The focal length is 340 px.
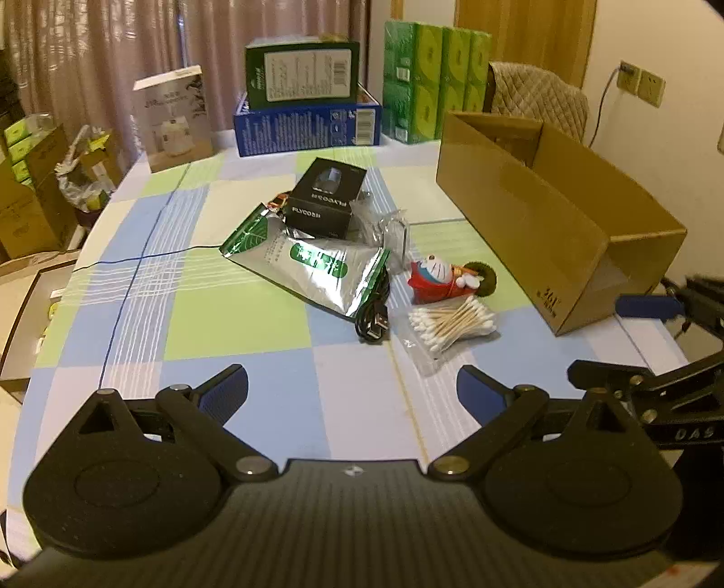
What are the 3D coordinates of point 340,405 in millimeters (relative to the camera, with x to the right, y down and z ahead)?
(-11, 97, 267)

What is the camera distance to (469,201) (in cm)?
45.1

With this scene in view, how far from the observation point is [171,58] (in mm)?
1079

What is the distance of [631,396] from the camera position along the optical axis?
0.399 feet

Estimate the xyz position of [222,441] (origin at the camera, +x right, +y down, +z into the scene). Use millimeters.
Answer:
(-30, 35, 67)

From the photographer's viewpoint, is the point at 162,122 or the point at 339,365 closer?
the point at 339,365

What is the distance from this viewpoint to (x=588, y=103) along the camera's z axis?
0.769 m

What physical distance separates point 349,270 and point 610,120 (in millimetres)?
1000

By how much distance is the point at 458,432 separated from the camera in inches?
9.75

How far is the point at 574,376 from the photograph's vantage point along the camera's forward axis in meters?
0.162

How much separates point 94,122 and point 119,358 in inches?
63.78

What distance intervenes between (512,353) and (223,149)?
2.099 feet

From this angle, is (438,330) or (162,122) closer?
(438,330)

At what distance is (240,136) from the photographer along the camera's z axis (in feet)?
1.858

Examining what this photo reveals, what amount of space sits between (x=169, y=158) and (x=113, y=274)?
0.305 meters

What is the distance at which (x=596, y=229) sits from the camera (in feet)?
0.778

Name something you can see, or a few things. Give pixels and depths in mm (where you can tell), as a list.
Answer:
- black box (327, 196): 404 mm
- black cable (373, 316)
- dark green ring (485, 281)
- checked table (235, 316): 331 mm
- open cardboard box (534, 216): 318 mm
